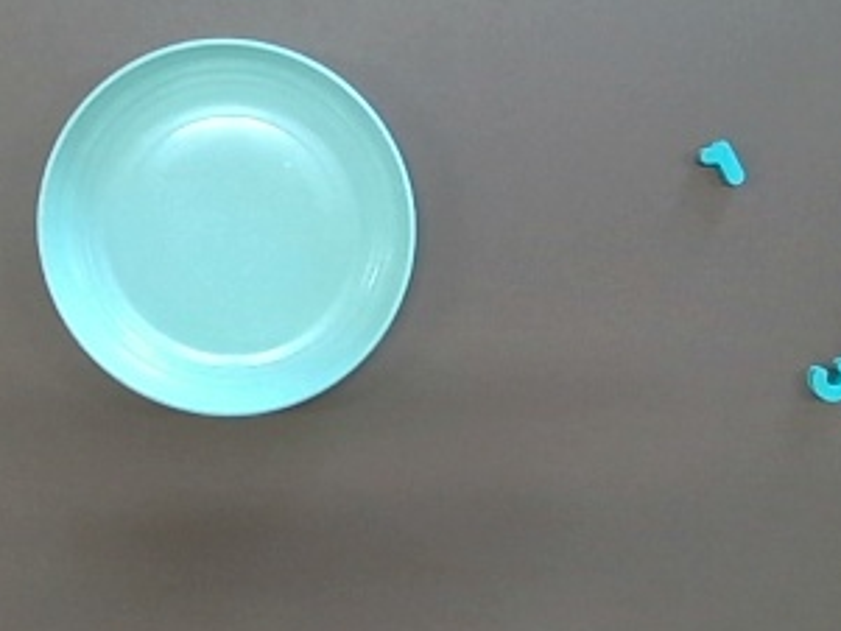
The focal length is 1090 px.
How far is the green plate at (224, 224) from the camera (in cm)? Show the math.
Actual size ≈ 20.0 cm
Edges: (34, 228), (417, 228)
Apparent size = 417 - 34 = 383 px
Distance from the camera = focal length * actual size / apparent size = 1090 * 20.0 / 383 = 56.9 cm
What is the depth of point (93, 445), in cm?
61.3
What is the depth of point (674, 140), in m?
0.576
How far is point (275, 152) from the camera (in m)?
0.578
